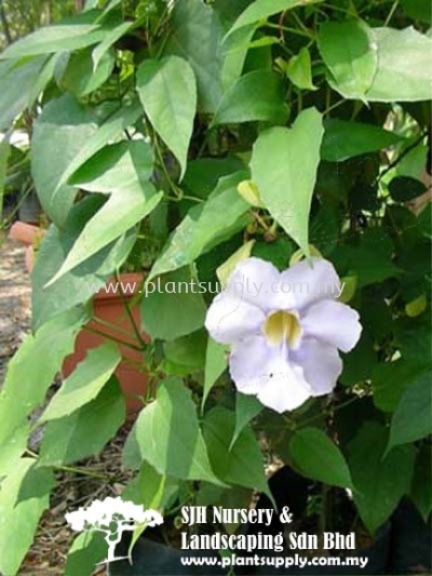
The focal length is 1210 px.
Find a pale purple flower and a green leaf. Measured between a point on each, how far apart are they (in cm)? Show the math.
Pale purple flower: at (283, 330), depth ~ 62.6 cm
Green leaf: at (286, 172), depth ~ 58.0 cm
Difference in the image plane ~ 7.8 cm
Depth difference = 62.6 - 58.0 = 4.6 cm
Total distance = sqrt(difference in the image plane**2 + depth difference**2) = sqrt(7.8**2 + 4.6**2) = 9.1 cm
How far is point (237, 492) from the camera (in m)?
0.795
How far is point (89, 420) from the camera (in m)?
0.737
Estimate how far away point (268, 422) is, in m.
0.782
